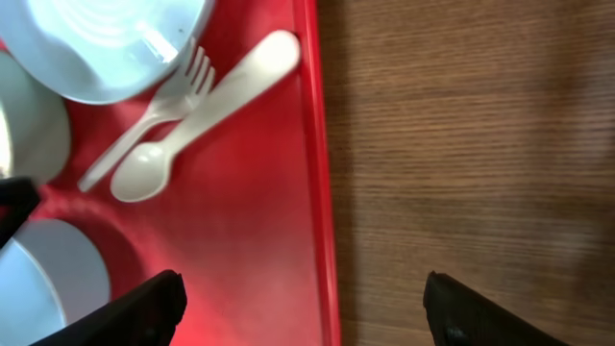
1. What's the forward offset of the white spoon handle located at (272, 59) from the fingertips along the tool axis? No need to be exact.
About 10 cm along the axis.
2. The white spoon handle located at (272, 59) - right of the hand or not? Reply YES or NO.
NO
